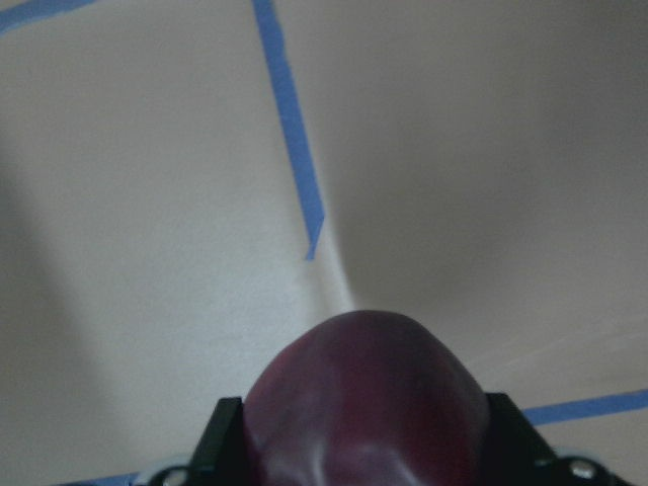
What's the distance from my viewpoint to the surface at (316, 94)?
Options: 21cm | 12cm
21cm

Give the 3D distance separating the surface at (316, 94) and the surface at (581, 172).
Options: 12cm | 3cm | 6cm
12cm

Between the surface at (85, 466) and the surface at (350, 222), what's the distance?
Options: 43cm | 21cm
21cm

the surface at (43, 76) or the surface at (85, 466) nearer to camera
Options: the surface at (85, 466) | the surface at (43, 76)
the surface at (43, 76)

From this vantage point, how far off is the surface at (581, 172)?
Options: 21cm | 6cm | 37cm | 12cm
21cm

